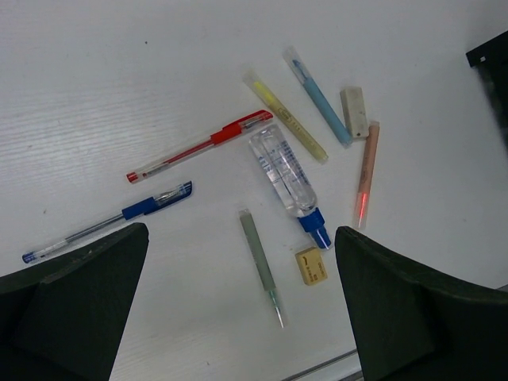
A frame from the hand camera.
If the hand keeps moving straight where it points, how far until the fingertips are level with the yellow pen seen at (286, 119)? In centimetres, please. Approximately 17.5 centimetres.
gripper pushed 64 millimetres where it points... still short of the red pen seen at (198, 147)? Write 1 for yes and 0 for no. 1
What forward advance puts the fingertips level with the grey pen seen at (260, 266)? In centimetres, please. Approximately 5.5 centimetres.
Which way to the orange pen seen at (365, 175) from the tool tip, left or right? Right.
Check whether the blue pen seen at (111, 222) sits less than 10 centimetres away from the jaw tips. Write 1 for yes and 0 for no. 0
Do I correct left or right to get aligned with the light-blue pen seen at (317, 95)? Right.
